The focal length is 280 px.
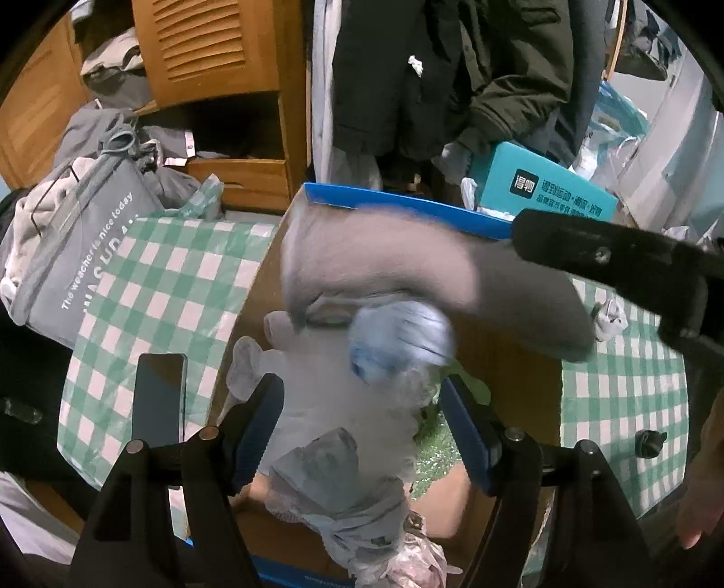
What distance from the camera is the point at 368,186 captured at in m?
0.75

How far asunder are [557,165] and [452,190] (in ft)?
0.81

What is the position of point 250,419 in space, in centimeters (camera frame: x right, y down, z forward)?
(-3.5, 3.7, 7.8)

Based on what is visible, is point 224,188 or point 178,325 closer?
point 178,325

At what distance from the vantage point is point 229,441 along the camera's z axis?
0.225ft

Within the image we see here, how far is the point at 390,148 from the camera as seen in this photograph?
0.47m

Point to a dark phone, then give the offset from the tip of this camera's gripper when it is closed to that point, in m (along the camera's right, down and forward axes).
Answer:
(159, 398), offset (-0.228, 0.072, 0.110)

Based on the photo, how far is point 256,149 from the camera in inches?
32.05

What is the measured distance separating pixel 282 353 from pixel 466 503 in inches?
8.97

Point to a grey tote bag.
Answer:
[77, 244]

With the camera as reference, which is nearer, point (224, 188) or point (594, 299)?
point (594, 299)

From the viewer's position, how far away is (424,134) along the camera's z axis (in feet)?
1.43

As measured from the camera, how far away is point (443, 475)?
0.19 meters

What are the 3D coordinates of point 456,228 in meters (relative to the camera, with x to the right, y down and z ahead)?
(0.086, -0.069, 0.232)

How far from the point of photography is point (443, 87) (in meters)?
0.36

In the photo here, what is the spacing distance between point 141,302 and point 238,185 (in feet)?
1.82

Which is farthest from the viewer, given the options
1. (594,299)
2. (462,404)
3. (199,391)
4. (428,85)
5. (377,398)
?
(428,85)

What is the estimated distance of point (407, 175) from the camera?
30.47 inches

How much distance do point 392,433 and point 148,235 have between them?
0.43 metres
